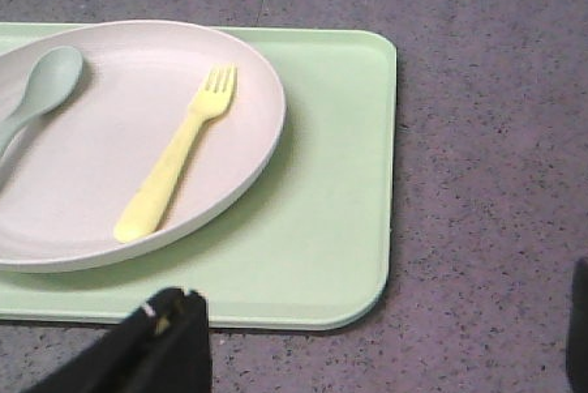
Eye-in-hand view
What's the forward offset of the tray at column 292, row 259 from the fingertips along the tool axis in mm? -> Moving straight along its axis, the tool tip reaches the level of the tray after 208 mm.
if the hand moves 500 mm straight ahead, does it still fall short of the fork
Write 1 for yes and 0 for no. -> 0
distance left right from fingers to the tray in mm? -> Taken left-right from the claw, the tray is located 47 mm left.
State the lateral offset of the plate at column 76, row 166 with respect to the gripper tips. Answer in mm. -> For the fingers to line up with the plate, the hand should shift 188 mm left.
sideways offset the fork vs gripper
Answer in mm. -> The left/right gap between the gripper fingers and the fork measures 135 mm left.
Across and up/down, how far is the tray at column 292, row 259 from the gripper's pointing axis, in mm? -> The alignment correction needed for the tray at column 292, row 259 in the tool frame is 47 mm left and 106 mm down.
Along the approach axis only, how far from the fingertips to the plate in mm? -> In the pointing direction, the distance still to close between the jaws and the plate is 273 mm.
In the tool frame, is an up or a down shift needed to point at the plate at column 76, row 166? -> In the end effector's frame, pointing straight at the plate at column 76, row 166 requires the gripper to move down.
